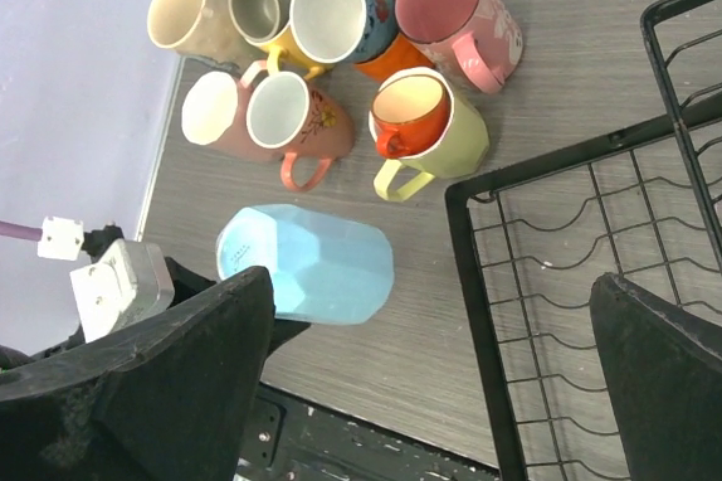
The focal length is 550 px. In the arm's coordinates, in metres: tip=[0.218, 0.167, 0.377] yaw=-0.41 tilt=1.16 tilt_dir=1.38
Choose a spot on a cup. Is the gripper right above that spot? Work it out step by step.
Cup: at (457, 23)
Going straight down, the gripper lands at: (623, 327)
Offset right in the image ≈ -0.099 m
Offset up in the image ≈ 0.249 m
Image right, in the arm's axes = (cos(yaw), sin(yaw)) = (cos(-0.41), sin(-0.41)) = (0.917, -0.399)
Image up, in the arm's axes = (-sin(yaw), cos(yaw)) = (0.399, 0.917)
Move = offset right * image right + offset up * image up = -0.099 * (0.917, -0.399) + 0.249 * (0.399, 0.917) = (0.009, 0.268) m
Goal = tip + move = (0.218, 0.167) + (0.009, 0.268) = (0.227, 0.435) m
Length of the move = sqrt(0.009^2 + 0.268^2) = 0.268 m
Lined up (within 0.02 m)? 0.268 >= 0.02, so no
